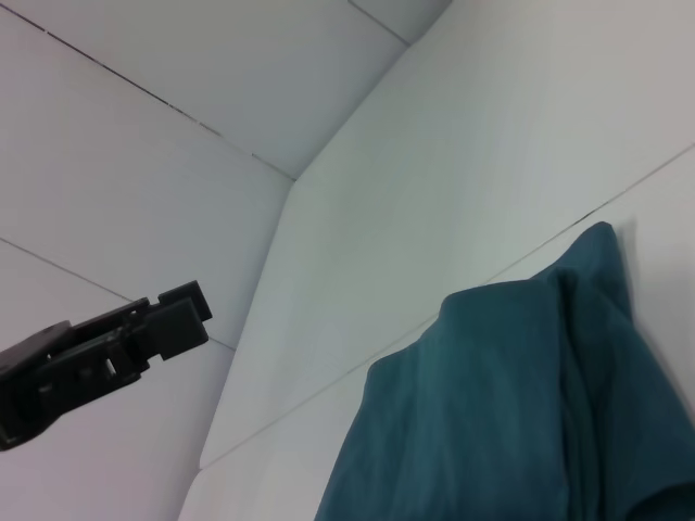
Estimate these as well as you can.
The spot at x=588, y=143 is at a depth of 0.470 m.
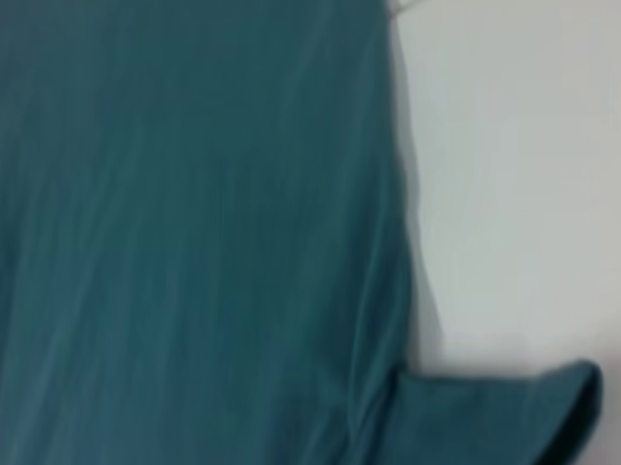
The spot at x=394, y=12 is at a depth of 0.332 m.
